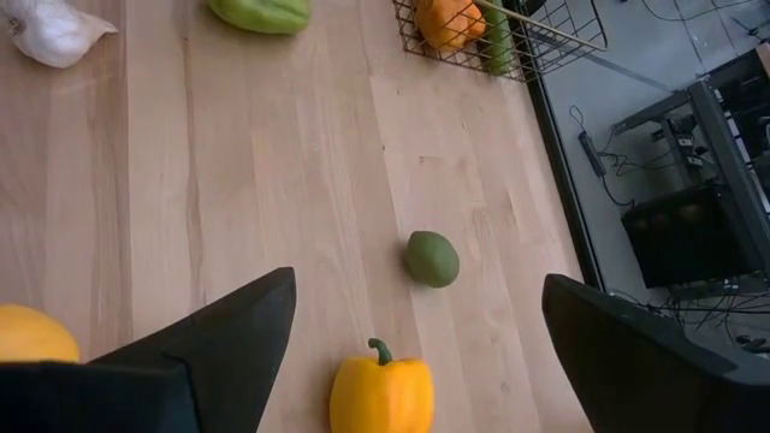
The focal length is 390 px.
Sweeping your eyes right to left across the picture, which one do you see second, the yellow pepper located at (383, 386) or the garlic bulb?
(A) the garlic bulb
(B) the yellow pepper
(A)
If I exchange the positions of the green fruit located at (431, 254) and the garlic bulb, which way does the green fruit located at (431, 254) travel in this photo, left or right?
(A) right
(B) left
(B)
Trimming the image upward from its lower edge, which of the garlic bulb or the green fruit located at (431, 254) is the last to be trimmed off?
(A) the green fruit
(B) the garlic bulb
(B)
